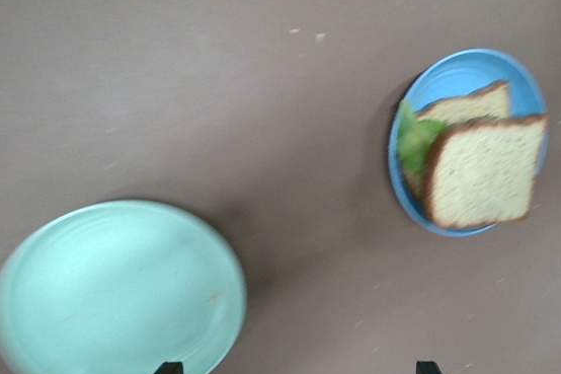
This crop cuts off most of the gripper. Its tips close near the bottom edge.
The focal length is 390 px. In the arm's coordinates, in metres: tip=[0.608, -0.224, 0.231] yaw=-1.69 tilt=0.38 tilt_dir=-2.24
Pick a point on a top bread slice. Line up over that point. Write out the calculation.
Top bread slice: at (481, 161)
Going straight down, the gripper lands at: (235, 220)
Error right in the image: about 0.223 m
Error up in the image: about 0.053 m
Image right, in the arm's axes = (cos(yaw), sin(yaw)) = (cos(-1.69), sin(-1.69)) = (-0.119, -0.993)
Image up, in the arm's axes = (-sin(yaw), cos(yaw)) = (0.993, -0.119)
Move = error right * image right + error up * image up = 0.223 * (-0.119, -0.993) + 0.053 * (0.993, -0.119) = (0.026, -0.228) m
Target = tip + move = (0.608, -0.224) + (0.026, -0.228) = (0.634, -0.452) m
Distance to move = sqrt(0.026^2 + (-0.228)^2) = 0.229 m
Lined up before the move (within 0.02 m)? 0.229 >= 0.02, so no
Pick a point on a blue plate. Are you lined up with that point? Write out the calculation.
Blue plate: at (468, 70)
Going straight down, the gripper lands at: (235, 220)
Error right in the image: about 0.261 m
Error up in the image: about 0.141 m
Image right, in the arm's axes = (cos(yaw), sin(yaw)) = (cos(-1.69), sin(-1.69)) = (-0.119, -0.993)
Image up, in the arm's axes = (-sin(yaw), cos(yaw)) = (0.993, -0.119)
Move = error right * image right + error up * image up = 0.261 * (-0.119, -0.993) + 0.141 * (0.993, -0.119) = (0.109, -0.276) m
Target = tip + move = (0.608, -0.224) + (0.109, -0.276) = (0.717, -0.500) m
Distance to move = sqrt(0.109^2 + (-0.276)^2) = 0.297 m
Lined up (within 0.02 m)? 0.297 >= 0.02, so no
